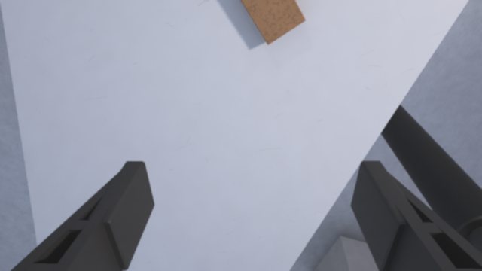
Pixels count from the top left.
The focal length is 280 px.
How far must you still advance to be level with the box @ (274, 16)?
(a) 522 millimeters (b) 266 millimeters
(b) 266 millimeters
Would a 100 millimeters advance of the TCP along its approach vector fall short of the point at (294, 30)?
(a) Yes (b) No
(a) Yes
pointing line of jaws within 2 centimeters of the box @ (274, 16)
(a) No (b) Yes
(a) No
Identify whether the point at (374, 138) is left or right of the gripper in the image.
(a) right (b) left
(a) right
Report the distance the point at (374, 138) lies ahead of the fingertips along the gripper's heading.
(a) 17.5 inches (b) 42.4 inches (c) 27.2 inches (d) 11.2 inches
(d) 11.2 inches
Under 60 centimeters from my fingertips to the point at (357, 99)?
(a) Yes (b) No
(a) Yes
